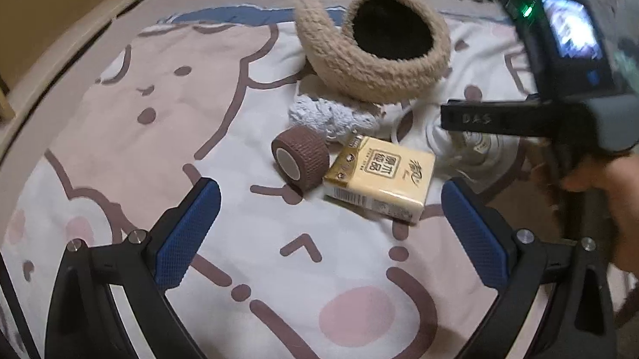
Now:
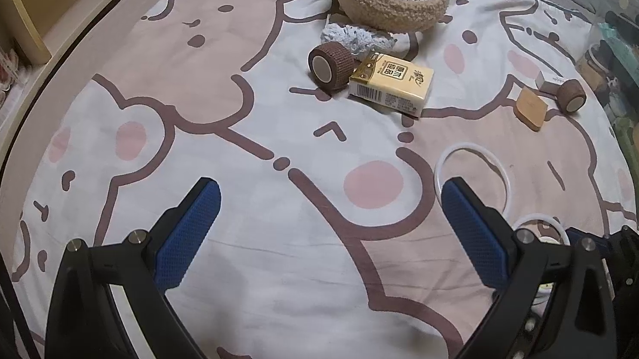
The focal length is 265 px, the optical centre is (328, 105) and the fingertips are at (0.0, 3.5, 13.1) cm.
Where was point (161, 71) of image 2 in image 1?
[108, 156]
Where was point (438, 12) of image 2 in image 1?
[439, 73]
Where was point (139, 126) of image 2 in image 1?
[87, 224]
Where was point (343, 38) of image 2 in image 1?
[315, 117]
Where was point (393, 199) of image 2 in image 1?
[381, 334]
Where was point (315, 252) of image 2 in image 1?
out of view
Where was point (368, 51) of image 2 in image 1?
[348, 133]
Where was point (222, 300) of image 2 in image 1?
out of view
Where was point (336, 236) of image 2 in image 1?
out of view
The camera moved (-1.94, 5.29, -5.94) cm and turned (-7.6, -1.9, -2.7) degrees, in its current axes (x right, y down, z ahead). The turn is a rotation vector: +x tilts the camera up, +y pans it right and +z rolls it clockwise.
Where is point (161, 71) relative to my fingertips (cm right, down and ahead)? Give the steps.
In image 1: (108, 156)
Lens distortion: too large to triangulate
Depth by eye ≈ 26.4 cm
Right of the camera ≈ -19.6 cm
Down from the camera ≈ -3.9 cm
From the fingertips = (right, down, depth) - fingertips = (-19.6, -3.9, 26.4) - (0.0, 3.5, 13.1) = (-19.6, -7.4, 13.3) cm
Between the fingers? no
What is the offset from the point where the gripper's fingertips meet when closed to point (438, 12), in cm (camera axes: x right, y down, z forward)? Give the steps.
In image 1: (439, 73)
Lens distortion: too large to triangulate
Depth by eye ≈ 26.6 cm
Right of the camera ≈ 12.3 cm
Down from the camera ≈ -10.4 cm
From the fingertips = (right, down, depth) - fingertips = (12.3, -10.4, 26.6) - (0.0, 3.5, 13.1) = (12.3, -13.9, 13.5) cm
Between the fingers? no
